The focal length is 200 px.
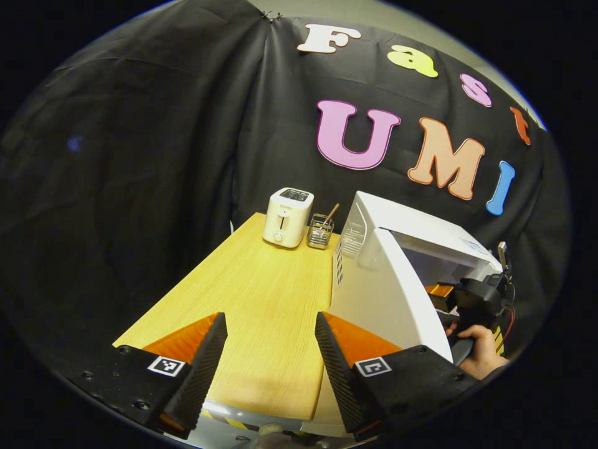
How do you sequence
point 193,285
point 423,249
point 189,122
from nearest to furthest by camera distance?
point 423,249
point 193,285
point 189,122

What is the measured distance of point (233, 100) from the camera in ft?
1.948

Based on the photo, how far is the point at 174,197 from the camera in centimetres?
51.0

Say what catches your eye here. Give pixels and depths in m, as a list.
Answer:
- white microwave (410, 231): 0.321 m
- white toaster (287, 217): 0.580 m

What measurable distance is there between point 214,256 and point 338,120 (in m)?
0.704

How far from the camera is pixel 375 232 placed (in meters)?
0.304

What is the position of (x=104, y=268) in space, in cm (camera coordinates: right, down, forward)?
(-47.4, 12.4, 30.2)

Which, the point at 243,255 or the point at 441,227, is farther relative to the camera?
the point at 243,255

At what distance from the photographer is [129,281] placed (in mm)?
388

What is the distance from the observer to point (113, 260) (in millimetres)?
328

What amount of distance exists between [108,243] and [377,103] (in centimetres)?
100.4

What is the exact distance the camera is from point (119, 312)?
342 millimetres

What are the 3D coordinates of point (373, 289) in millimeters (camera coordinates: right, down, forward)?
(103, 97, 244)

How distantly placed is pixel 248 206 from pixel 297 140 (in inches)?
15.10

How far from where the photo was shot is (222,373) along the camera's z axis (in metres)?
0.211

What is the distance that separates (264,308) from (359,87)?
900mm

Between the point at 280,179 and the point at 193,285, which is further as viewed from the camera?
the point at 280,179

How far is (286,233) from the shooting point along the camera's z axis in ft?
1.957
